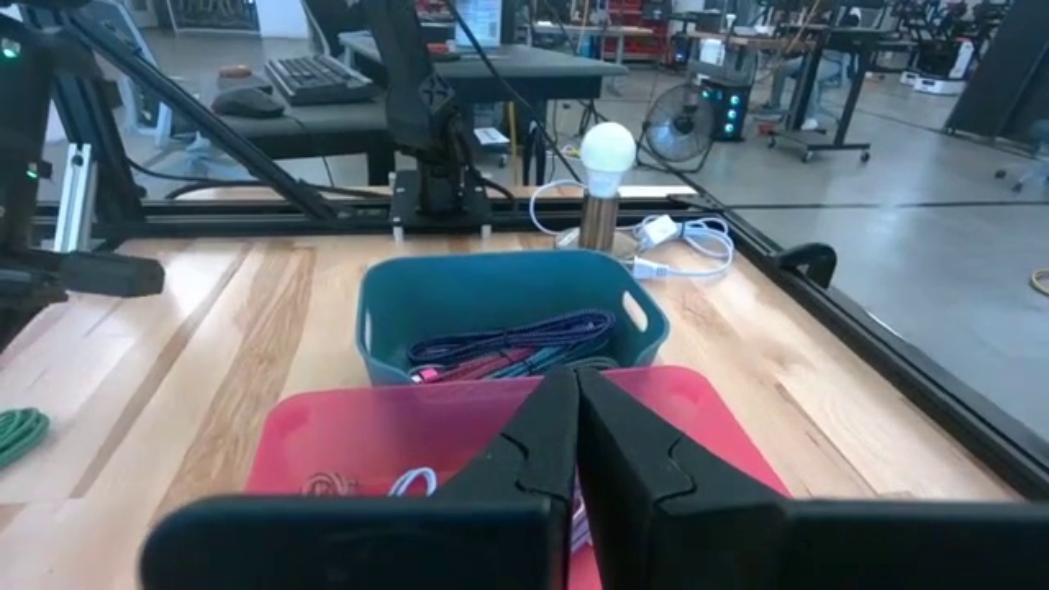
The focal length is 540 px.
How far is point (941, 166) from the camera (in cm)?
407.4
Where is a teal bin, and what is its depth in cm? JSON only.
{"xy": [431, 295], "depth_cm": 42.2}
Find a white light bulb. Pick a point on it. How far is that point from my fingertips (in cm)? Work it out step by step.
Where the fingertips would meet: pixel (577, 386), depth ≈ 10.9 cm
White light bulb: pixel (610, 148), depth ≈ 53.8 cm
Ahead = object depth - fingertip depth = 53.8 - 10.9 = 42.9 cm
Right of the fingertips ≈ 7.5 cm
Down from the fingertips ≈ -16.7 cm
Distance = sqrt(ahead^2 + right^2 + down^2) = sqrt(42.9^2 + 7.5^2 + (-16.7)^2) = 46.6 cm
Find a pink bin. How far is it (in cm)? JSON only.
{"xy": [348, 436], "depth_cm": 30.4}
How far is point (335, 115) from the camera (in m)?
0.872
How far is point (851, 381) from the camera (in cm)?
43.4
